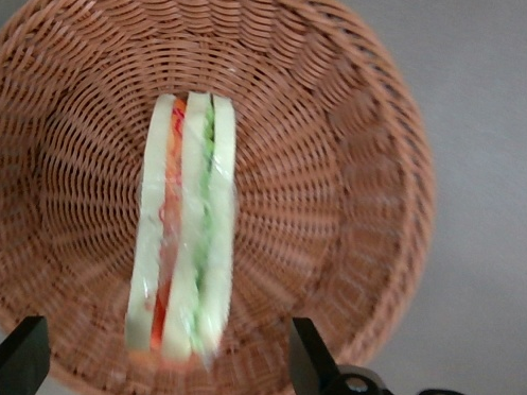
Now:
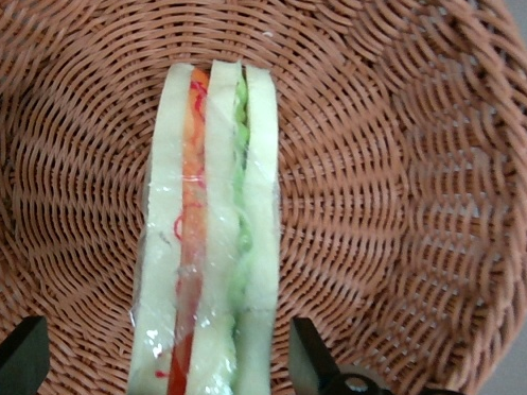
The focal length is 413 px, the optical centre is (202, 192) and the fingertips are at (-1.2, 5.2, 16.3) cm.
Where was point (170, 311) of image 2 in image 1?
[155, 267]
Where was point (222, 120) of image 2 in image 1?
[194, 137]
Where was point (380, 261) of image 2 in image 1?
[324, 242]
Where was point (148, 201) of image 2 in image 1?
[141, 195]
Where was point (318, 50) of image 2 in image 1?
[270, 81]
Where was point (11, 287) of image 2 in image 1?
[39, 267]
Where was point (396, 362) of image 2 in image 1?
[336, 319]
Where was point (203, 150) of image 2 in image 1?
[180, 159]
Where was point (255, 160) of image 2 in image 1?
[217, 166]
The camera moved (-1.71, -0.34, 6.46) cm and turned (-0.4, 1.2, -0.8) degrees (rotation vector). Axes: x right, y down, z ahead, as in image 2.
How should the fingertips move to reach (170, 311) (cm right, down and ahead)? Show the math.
Match in image 1: (155, 267)
Lens distortion: small
With the camera's turn undone = (155, 267) rotated by (0.4, -1.2, 0.8) degrees = (145, 263)
Disparity in y = 263 - 311 = -48 px
Pixels from centre = 263 - 192 = 71 px
Depth = (focal length × move down - pixels from centre × move ahead) / disparity = (413 × (-0.34) - 71 × 6.46) / (-48) = (-140.42 - 458.66) / (-48) = -599.08 / (-48) = 12.5 cm
Right of the camera = (x - centre x) × depth / focal length = (170 - 202) × 12.5 / 413 = -1.0 cm
Down from the camera = (y - centre y) × depth / focal length = (311 - 192) × 12.5 / 413 = 3.6 cm
From the fingertips = (right, down, depth) - fingertips = (-1.0, 3.6, 12.5) - (-1.2, 5.2, 16.3) = (0.2, -1.6, -3.8) cm
Between the fingers? no
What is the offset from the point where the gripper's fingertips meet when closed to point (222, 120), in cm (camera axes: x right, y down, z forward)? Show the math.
Match in image 1: (194, 137)
Lens distortion: small
With the camera's turn undone = (194, 137) rotated by (0.4, -1.2, 0.8) degrees = (186, 134)
Disparity in x = 186 - 222 = -36 px
Pixels from centre = 186 - 202 = -16 px
Depth = (focal length × move right - pixels from centre × move ahead) / disparity = (413 × (-1.71) - (-16) × 6.46) / (-36) = (-706.23 - (-103.36)) / (-36) = -602.87 / (-36) = 16.7 cm
Right of the camera = (x - centre x) × depth / focal length = (222 - 202) × 16.7 / 413 = 0.8 cm
Down from the camera = (y - centre y) × depth / focal length = (120 - 192) × 16.7 / 413 = -2.9 cm
From the fingertips = (right, down, depth) - fingertips = (0.8, -2.9, 16.7) - (-1.2, 5.2, 16.3) = (2.0, -8.1, 0.4) cm
Between the fingers? no
